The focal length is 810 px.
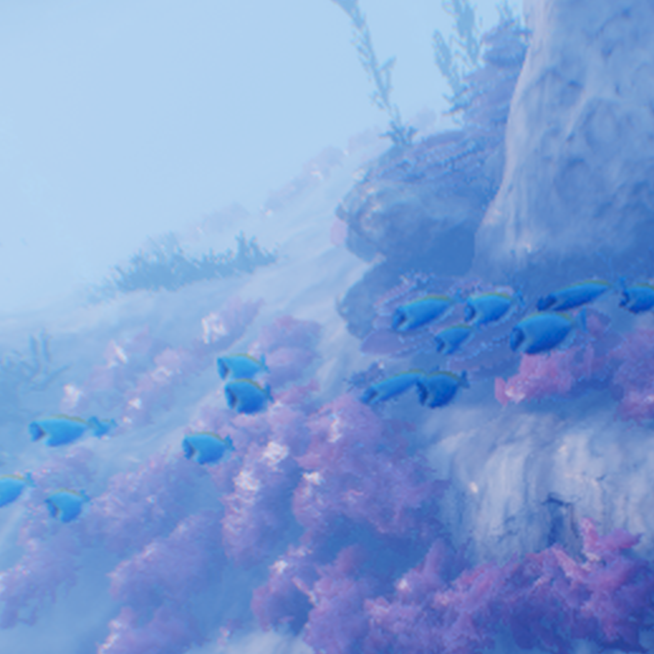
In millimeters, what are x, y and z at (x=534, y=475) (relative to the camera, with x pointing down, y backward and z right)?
(1802, -9506, 2524)

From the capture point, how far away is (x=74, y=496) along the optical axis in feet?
31.2

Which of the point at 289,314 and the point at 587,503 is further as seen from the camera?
the point at 289,314

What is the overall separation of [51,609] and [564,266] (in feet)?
31.8

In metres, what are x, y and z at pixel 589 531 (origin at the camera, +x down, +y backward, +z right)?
(2.28, -8.56, 2.95)

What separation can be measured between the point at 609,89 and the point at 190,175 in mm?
71597

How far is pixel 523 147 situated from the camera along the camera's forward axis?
494 inches

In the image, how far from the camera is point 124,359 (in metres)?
18.7

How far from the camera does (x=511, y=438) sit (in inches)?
407

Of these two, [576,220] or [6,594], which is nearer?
[576,220]

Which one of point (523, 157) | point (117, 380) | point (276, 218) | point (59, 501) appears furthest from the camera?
point (276, 218)

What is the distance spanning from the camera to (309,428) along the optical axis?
1282 centimetres

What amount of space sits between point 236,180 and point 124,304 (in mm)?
42809

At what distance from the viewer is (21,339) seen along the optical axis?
2025 cm

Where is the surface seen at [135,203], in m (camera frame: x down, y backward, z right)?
(-9.39, -76.37, -14.93)

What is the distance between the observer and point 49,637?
13.2 m

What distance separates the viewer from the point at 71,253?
5993cm

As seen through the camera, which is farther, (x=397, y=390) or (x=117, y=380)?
(x=117, y=380)

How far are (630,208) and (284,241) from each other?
1527 cm

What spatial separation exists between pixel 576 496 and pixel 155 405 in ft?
33.9

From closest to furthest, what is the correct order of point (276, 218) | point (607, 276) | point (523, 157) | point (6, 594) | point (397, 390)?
point (397, 390)
point (607, 276)
point (523, 157)
point (6, 594)
point (276, 218)

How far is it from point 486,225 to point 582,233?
1.58 m

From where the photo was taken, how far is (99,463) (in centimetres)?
1574
